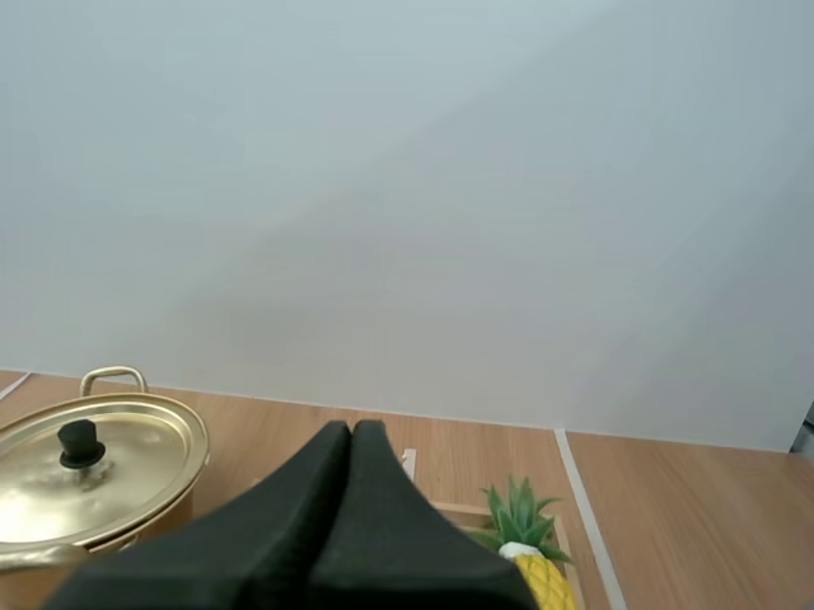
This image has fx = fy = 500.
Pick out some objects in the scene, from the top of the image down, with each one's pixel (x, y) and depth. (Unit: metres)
1. gold metal pot: [87, 477], 0.336 m
2. wooden tray: [464, 516], 0.401 m
3. yellow toy pineapple: [520, 534], 0.340 m

